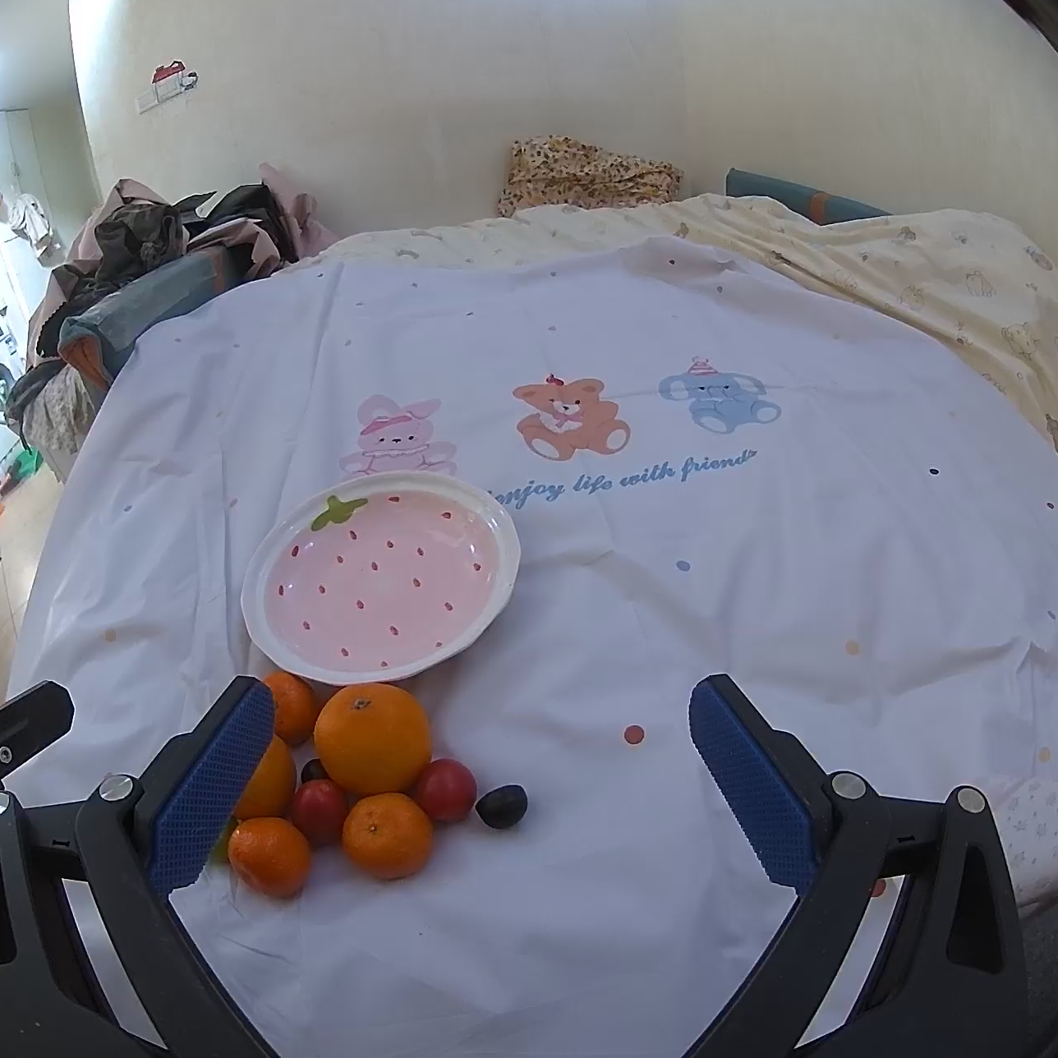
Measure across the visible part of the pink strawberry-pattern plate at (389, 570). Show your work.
Real span: about 19.6 cm
Edge pixels: (253, 640), (507, 513)
Span in pixels = sqrt((507 - 253)^2 + (640 - 513)^2) = 284 px
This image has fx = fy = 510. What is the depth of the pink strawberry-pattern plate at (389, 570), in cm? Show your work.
Distance = focal length * real span / span in pixels = 510 * 19.6 / 284 = 35.2 cm
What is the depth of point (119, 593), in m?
0.34
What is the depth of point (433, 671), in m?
0.29
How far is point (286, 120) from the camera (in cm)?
109.0
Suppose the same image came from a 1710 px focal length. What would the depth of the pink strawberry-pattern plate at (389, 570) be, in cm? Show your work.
Distance = focal length * real span / span in pixels = 1710 * 19.6 / 284 = 118.0 cm
